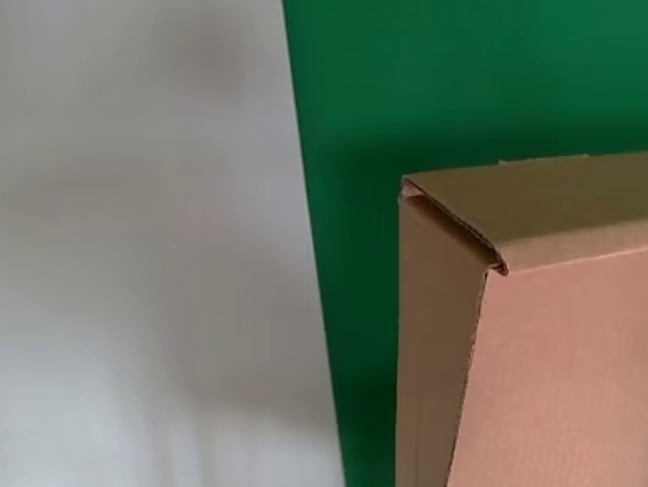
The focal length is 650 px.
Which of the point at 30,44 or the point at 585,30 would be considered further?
the point at 585,30

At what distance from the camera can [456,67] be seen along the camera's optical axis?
28.2 centimetres

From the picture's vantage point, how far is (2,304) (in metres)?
0.241

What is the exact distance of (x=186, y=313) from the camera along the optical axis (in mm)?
259

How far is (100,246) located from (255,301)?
0.061 metres

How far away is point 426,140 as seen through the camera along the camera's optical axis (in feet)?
0.920

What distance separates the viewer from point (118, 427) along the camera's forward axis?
0.255 m

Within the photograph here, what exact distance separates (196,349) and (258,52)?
0.119 meters

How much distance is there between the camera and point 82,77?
24.5 centimetres

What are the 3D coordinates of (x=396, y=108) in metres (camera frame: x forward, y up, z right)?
(0.276, 0.056, 0.031)

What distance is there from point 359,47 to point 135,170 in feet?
0.333

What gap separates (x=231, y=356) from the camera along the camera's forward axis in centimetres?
26.5

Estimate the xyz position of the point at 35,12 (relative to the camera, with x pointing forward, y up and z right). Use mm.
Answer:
(240, 79, -99)

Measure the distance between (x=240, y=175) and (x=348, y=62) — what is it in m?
0.064

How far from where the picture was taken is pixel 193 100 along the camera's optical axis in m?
0.255

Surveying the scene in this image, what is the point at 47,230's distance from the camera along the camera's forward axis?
9.61 inches

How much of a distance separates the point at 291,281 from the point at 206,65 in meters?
0.089

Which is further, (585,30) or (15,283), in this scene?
(585,30)

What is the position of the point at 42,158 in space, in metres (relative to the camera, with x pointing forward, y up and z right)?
(0.242, 0.030, -0.099)

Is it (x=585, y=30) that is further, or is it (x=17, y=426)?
(x=585, y=30)

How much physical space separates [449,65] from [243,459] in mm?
188
